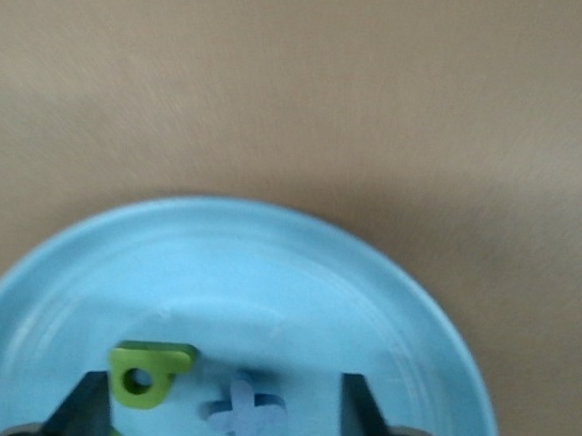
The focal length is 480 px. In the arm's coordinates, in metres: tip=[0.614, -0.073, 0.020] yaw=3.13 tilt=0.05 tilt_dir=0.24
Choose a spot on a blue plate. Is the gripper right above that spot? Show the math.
Blue plate: at (226, 283)
Going straight down, the gripper lands at: (228, 388)
Error right in the image ≈ 0.000 m
Error up in the image ≈ 0.040 m
Image right, in the arm's axes = (cos(yaw), sin(yaw)) = (cos(3.13), sin(3.13)) = (-1.000, 0.012)
Image up, in the arm's axes = (-sin(yaw), cos(yaw)) = (-0.012, -1.000)
Move = error right × image right + error up × image up = 0.000 × (-1.000, 0.012) + 0.040 × (-0.012, -1.000) = (0.000, -0.040) m
New position = tip + move = (0.614, -0.073) + (0.000, -0.040) = (0.614, -0.113) m
Length of the move = √(0.000² + (-0.040)²) = 0.040 m
Lined up (within 0.02 m)? 0.040 ≥ 0.02, so no
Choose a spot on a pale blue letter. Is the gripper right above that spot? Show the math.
Pale blue letter: at (247, 410)
Going straight down, the gripper lands at: (228, 388)
Error right in the image ≈ 0.006 m
Error up in the image ≈ -0.008 m
Image right, in the arm's axes = (cos(yaw), sin(yaw)) = (cos(3.13), sin(3.13)) = (-1.000, 0.012)
Image up, in the arm's axes = (-sin(yaw), cos(yaw)) = (-0.012, -1.000)
Move = error right × image right + error up × image up = 0.006 × (-1.000, 0.012) + (-0.008) × (-0.012, -1.000) = (-0.006, 0.008) m
New position = tip + move = (0.614, -0.073) + (-0.006, 0.008) = (0.608, -0.065) m
Length of the move = √((-0.006)² + 0.008²) = 0.010 m
Lined up (within 0.02 m)? 0.010 < 0.02, so yes
